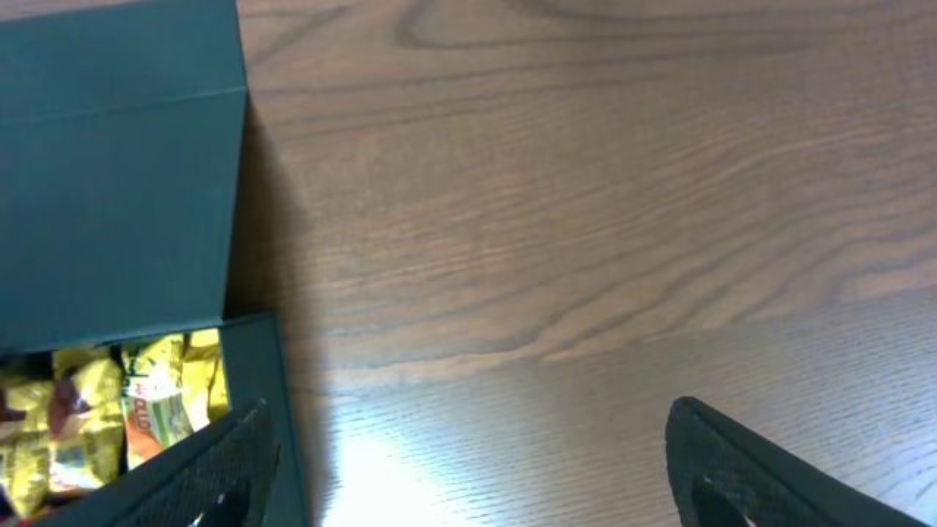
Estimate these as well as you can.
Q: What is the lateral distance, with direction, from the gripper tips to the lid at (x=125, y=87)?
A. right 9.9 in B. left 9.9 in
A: B
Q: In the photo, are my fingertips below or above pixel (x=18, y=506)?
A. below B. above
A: B
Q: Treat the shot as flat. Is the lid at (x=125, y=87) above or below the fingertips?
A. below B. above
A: B
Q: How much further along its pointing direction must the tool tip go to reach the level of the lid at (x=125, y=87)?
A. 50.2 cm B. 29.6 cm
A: B
